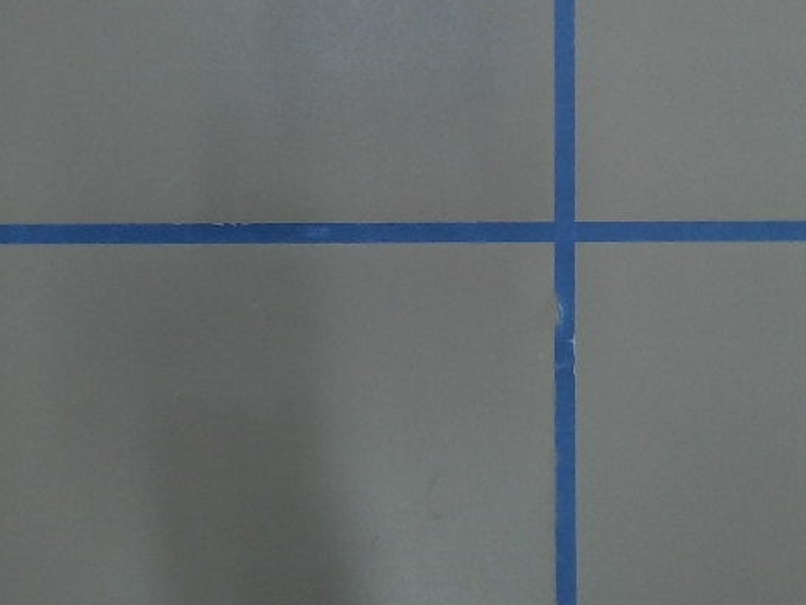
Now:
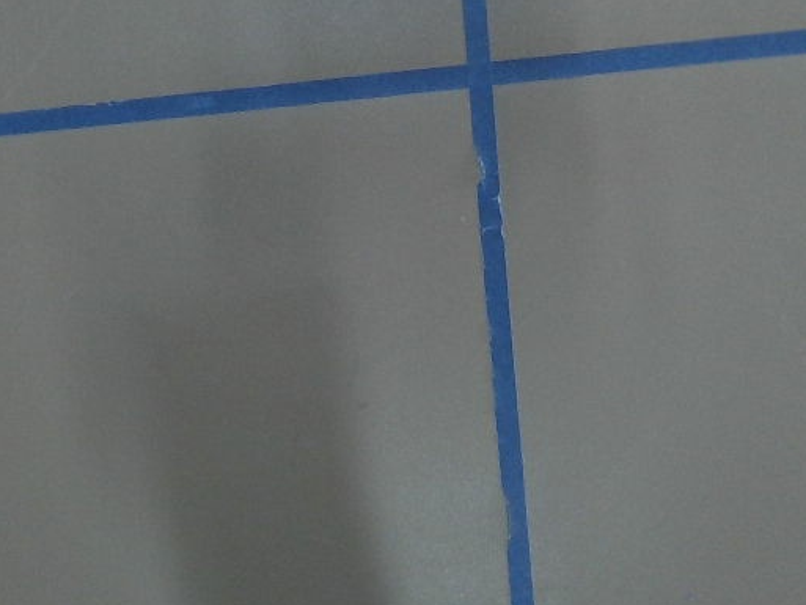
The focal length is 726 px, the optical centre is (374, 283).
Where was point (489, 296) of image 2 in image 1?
[558, 426]
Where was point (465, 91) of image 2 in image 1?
[551, 245]
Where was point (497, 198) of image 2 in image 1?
[572, 341]
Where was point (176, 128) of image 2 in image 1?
[292, 252]
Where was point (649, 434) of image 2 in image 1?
[690, 562]
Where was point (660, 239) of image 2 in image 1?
[711, 389]
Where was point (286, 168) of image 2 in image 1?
[387, 297]
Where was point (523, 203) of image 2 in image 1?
[594, 347]
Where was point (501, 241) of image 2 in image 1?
[572, 378]
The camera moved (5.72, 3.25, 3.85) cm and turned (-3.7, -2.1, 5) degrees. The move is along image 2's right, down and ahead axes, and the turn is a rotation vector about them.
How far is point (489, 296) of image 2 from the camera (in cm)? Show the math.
In image 1: (558, 426)
Lens distortion: small
Corrected for the turn = (558, 426) rotated by (3.7, 2.1, -5) degrees = (594, 361)
Disparity in x = 594 − 489 = 105 px
Pixels from centre = 594 − 374 = 220 px
Depth = (focal length × move right − pixels from centre × move ahead) / disparity = (726 × 5.72 − 220 × 3.85) / 105 = (4152.72 − 847) / 105 = 3305.72 / 105 = 31.5 cm
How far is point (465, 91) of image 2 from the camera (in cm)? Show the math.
In image 1: (551, 245)
Lens distortion: small
Corrected for the turn = (551, 245) rotated by (3.7, 2.1, -5) degrees = (574, 180)
Disparity in x = 574 − 465 = 109 px
Pixels from centre = 574 − 374 = 200 px
Depth = (focal length × move right − pixels from centre × move ahead) / disparity = (726 × 5.72 − 200 × 3.85) / 109 = (4152.72 − 770) / 109 = 3382.72 / 109 = 31.0 cm
